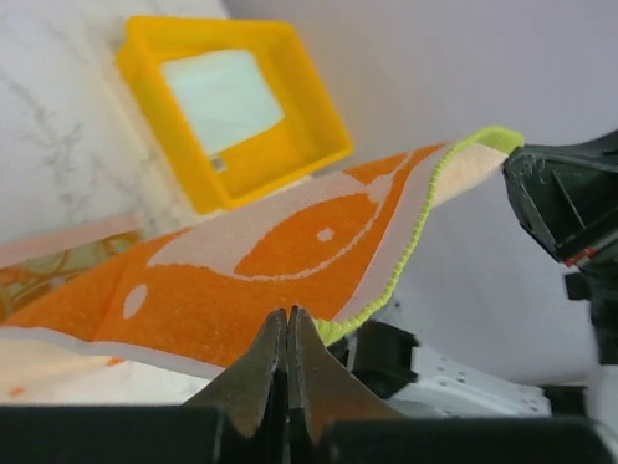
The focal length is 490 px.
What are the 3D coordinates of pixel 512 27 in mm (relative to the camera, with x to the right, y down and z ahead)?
(289, -288, 711)

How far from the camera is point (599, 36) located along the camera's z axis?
2.197ft

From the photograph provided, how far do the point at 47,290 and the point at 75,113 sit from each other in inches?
7.93

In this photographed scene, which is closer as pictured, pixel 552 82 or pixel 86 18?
pixel 86 18

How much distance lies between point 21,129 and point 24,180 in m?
0.054

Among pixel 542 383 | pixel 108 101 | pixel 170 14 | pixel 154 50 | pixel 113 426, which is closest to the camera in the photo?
pixel 113 426

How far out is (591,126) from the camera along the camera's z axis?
0.706 meters

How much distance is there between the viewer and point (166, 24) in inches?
23.39

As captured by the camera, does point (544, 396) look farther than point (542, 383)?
No

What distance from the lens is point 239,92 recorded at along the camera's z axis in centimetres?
71.9

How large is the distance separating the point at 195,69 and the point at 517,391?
0.599 m

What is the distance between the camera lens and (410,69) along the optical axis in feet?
2.588

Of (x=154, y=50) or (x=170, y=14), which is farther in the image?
(x=170, y=14)

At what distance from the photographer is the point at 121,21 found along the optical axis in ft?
2.034

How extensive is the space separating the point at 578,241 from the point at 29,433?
35.8 cm

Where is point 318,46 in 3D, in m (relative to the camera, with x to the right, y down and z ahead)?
(0.016, -0.313, 0.841)

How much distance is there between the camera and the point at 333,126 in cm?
85.6

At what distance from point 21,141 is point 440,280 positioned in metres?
0.680

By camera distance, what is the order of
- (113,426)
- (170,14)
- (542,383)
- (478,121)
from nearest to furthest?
(113,426)
(170,14)
(478,121)
(542,383)

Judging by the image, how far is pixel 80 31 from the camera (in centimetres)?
56.2

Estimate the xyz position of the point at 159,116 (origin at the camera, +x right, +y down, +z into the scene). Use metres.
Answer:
(-0.176, -0.136, 0.576)

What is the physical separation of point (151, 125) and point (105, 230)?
0.533 feet

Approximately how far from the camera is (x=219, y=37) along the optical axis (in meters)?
0.723
